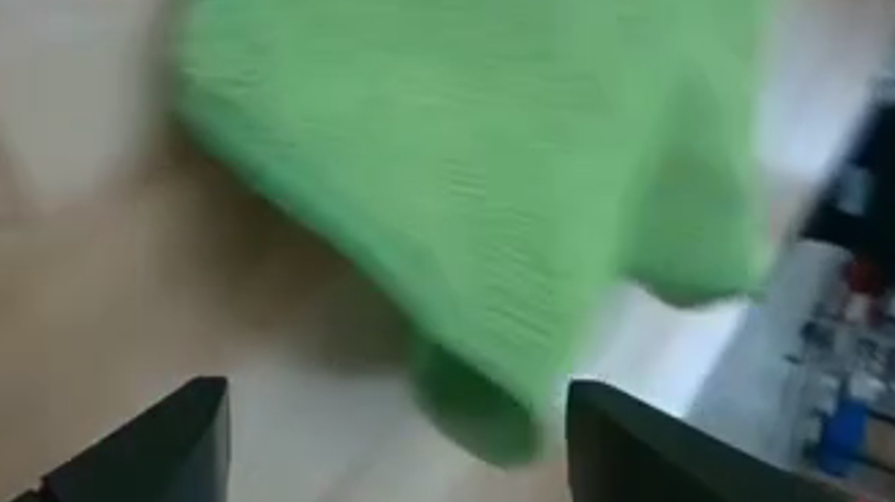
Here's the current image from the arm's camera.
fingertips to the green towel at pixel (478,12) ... 6 cm
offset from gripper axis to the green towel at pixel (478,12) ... right by 1 cm, then up by 5 cm
